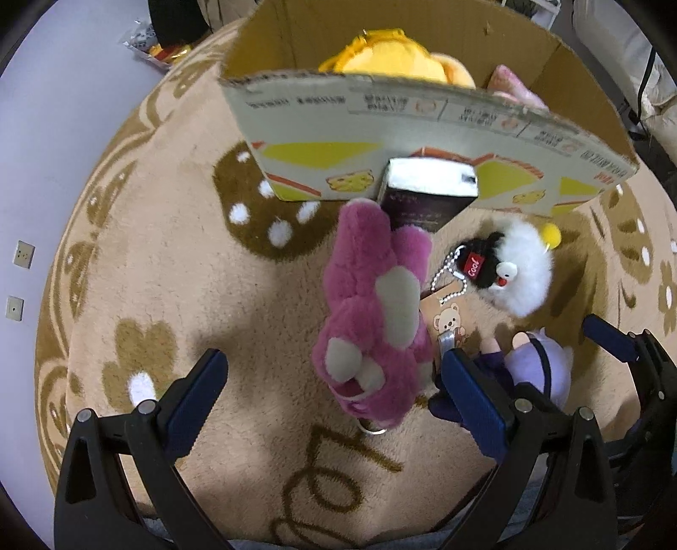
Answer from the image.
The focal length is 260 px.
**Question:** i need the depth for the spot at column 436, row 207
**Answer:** 12.4 centimetres

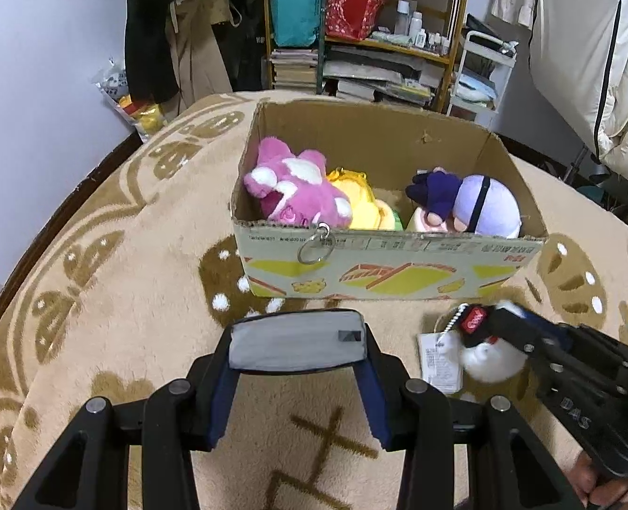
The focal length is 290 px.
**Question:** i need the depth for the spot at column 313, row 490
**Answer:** 16.8 centimetres

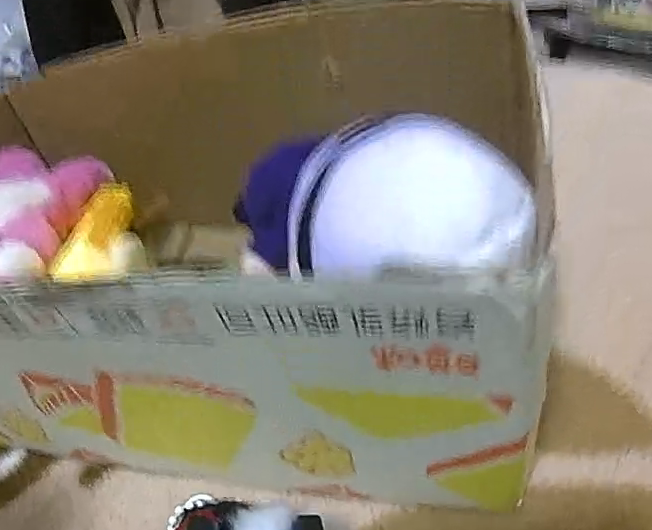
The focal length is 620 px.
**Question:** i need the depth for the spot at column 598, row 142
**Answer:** 33.5 centimetres

